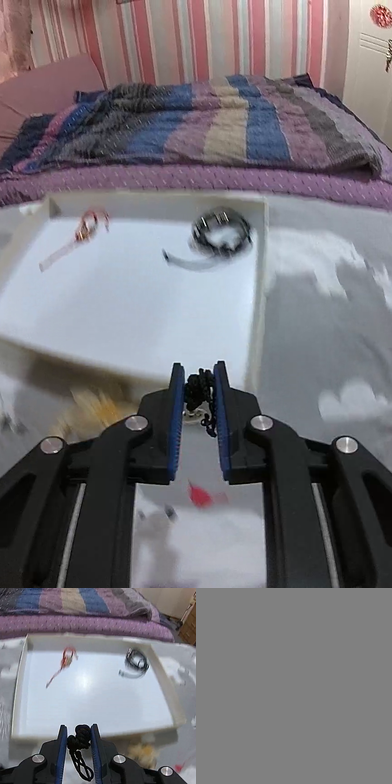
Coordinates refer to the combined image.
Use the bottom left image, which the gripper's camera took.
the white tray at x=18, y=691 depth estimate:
25.6 centimeters.
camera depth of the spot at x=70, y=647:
36.4 centimeters.
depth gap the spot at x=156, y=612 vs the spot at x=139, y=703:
87.8 centimeters.
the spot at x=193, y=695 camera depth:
39.2 centimeters.
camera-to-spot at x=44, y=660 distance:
33.1 centimeters.
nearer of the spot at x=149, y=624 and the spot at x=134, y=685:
The spot at x=134, y=685.
